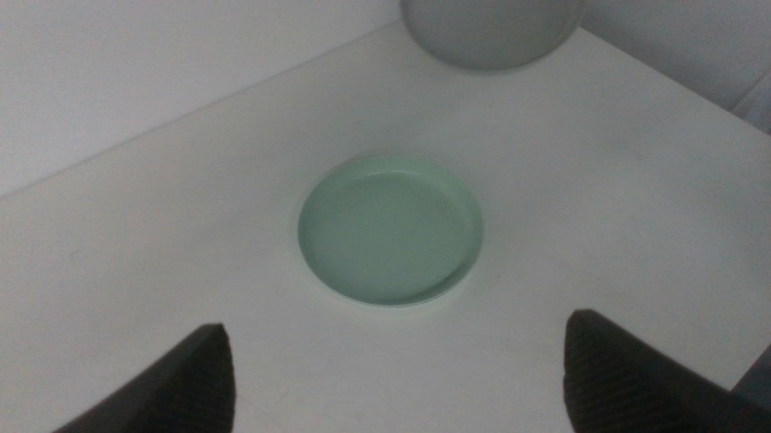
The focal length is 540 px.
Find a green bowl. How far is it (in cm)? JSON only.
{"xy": [392, 229], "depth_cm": 57.0}
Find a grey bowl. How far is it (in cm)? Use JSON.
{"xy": [489, 28], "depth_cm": 79.7}
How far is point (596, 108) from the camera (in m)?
0.686
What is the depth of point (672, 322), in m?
0.500
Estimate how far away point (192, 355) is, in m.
0.096
